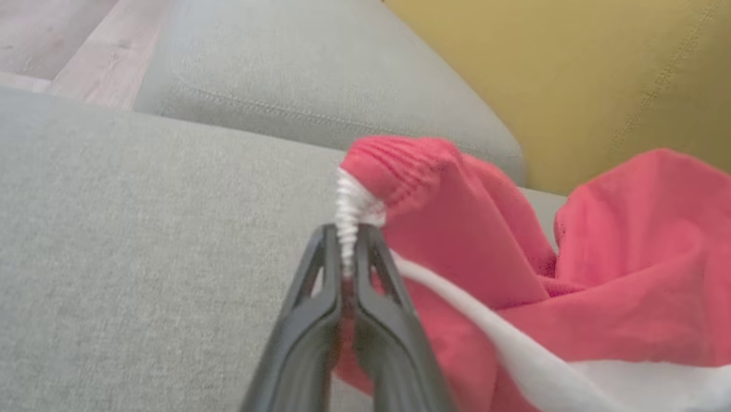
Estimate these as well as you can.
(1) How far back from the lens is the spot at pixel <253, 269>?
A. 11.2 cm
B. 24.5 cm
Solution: B. 24.5 cm
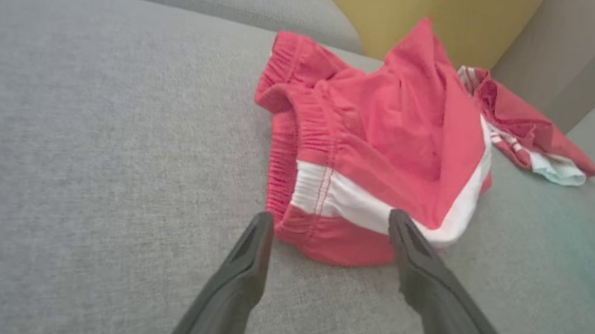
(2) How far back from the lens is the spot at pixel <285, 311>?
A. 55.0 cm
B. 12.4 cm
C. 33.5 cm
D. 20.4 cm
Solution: B. 12.4 cm
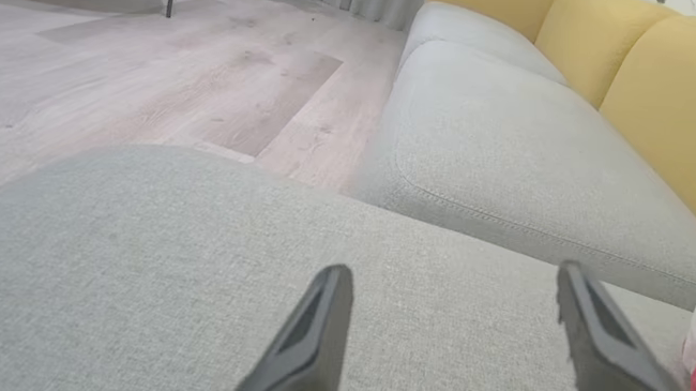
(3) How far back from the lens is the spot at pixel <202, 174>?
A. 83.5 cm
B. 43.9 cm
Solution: B. 43.9 cm
